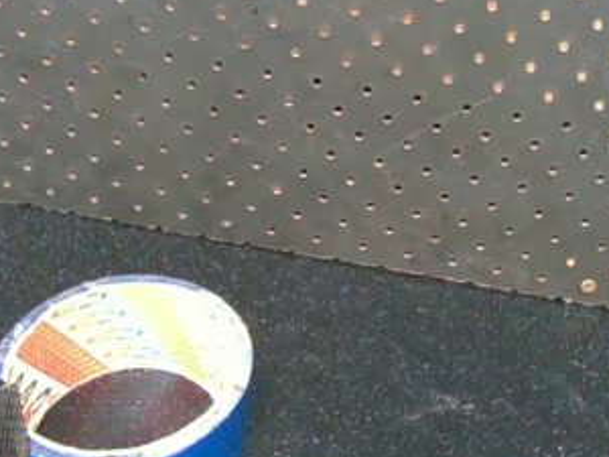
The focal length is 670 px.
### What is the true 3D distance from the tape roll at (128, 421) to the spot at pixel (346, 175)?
6.3 inches

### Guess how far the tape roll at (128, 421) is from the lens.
11.1 inches

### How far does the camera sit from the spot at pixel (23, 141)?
14.8 inches

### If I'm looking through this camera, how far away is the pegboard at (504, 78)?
12.4 inches

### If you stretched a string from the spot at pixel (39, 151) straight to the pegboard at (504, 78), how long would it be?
10.1 inches

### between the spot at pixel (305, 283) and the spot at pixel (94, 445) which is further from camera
the spot at pixel (305, 283)

